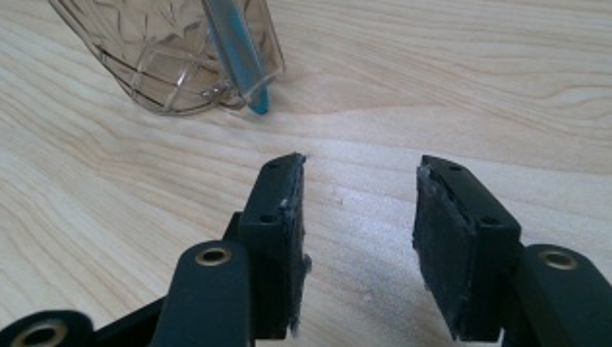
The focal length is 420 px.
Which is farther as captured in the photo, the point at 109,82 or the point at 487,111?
the point at 109,82

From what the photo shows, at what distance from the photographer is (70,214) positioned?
0.171 metres

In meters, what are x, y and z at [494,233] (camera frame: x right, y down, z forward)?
(0.032, 0.010, 0.070)

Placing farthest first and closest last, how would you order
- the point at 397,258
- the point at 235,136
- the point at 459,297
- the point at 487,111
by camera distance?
the point at 235,136 → the point at 487,111 → the point at 397,258 → the point at 459,297

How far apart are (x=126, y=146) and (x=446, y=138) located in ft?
0.437

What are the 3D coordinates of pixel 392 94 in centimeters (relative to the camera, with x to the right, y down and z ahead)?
(3.5, -3.2, 16.7)

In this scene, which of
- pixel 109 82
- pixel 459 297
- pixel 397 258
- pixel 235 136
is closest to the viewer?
pixel 459 297

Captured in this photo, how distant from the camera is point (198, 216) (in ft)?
0.508

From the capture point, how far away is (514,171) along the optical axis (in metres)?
0.135

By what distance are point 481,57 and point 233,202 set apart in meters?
0.114

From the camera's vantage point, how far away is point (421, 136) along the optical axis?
0.498 feet

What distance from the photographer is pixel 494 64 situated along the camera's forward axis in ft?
0.537

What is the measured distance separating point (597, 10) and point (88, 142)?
22.7 centimetres

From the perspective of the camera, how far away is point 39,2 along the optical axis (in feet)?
0.960

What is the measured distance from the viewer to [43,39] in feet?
0.856

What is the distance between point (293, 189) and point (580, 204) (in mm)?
92

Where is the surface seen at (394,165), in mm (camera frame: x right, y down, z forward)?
(31, -3, 147)

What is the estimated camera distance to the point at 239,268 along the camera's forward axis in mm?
69

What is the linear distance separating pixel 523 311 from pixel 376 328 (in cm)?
5.7

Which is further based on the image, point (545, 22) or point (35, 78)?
point (35, 78)

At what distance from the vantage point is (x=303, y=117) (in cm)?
17.1

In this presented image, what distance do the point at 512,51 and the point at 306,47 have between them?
8.9 centimetres

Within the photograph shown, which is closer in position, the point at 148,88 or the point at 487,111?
the point at 487,111
